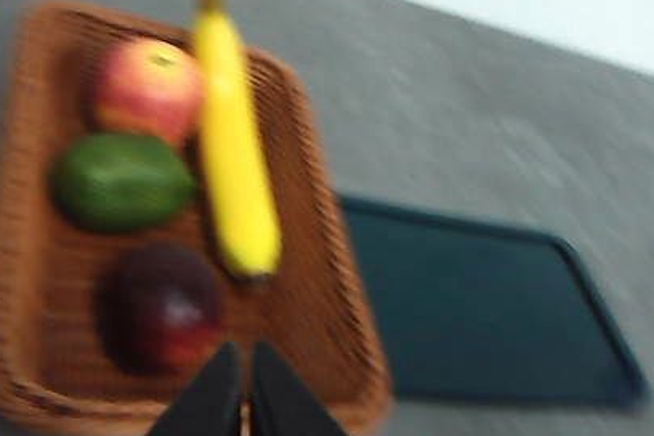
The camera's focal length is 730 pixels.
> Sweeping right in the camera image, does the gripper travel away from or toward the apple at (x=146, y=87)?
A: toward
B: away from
B
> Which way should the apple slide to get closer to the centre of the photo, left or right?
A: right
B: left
A
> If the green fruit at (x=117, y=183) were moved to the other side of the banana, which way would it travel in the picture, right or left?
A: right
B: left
A
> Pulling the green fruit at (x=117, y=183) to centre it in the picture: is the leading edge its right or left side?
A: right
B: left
A
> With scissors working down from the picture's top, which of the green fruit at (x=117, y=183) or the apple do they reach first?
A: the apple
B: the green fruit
A
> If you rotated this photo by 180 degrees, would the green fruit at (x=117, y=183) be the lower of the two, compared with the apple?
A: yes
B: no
B
